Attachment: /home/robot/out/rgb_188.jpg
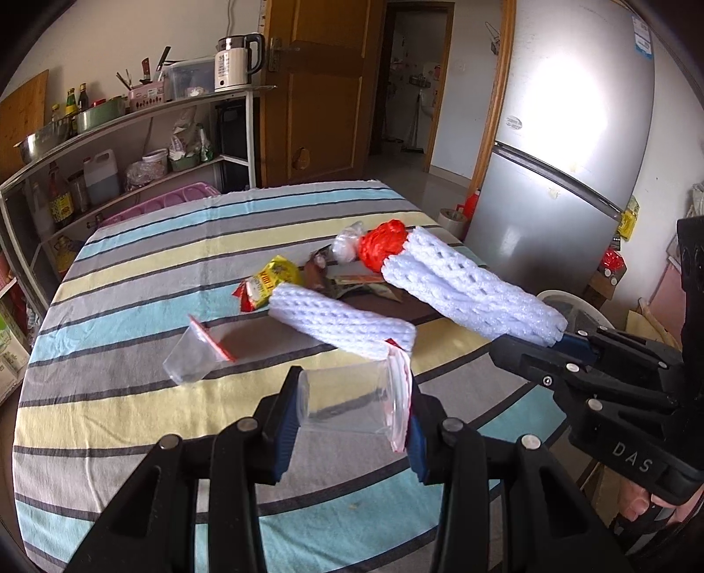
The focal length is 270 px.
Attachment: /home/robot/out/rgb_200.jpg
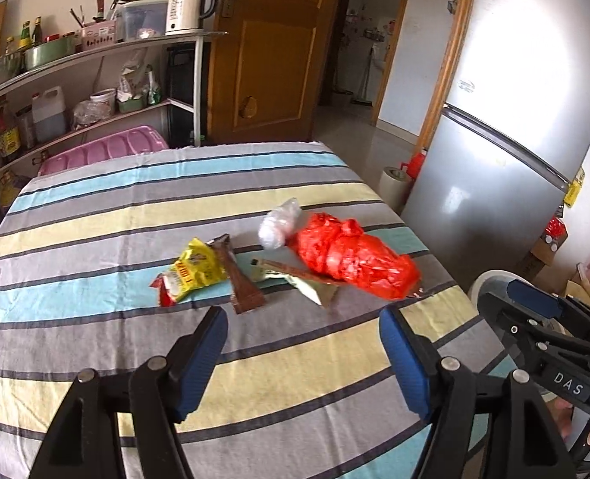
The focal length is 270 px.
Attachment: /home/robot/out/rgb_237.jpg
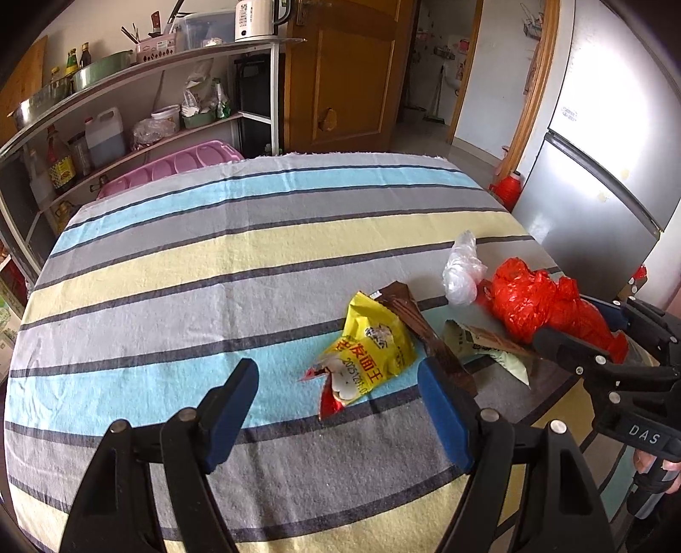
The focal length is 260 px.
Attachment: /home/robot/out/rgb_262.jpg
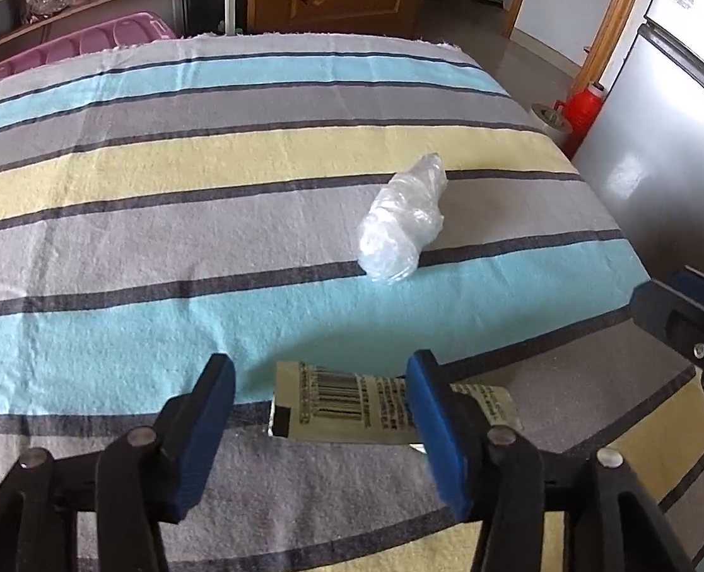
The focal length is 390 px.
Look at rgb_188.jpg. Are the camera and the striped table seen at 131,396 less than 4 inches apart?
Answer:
no
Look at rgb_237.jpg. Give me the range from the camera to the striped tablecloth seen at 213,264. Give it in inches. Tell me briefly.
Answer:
Estimated at 6.9 inches.
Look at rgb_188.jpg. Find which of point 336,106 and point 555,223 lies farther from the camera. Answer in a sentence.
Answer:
Point 336,106 lies farther out.
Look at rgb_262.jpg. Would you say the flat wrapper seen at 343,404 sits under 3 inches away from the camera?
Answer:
no
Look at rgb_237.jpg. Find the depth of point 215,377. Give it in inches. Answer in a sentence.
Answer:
The camera is 4.9 inches from point 215,377.
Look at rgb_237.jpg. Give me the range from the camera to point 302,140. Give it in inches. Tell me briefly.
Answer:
Looks like 41.3 inches.
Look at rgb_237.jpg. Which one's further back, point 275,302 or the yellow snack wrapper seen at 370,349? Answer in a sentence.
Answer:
That's point 275,302.
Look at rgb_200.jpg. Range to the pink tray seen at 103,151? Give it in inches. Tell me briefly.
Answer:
29.8 inches from the camera.
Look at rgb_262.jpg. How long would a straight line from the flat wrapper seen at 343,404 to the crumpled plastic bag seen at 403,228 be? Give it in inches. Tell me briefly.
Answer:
Somewhere around 2.7 inches.
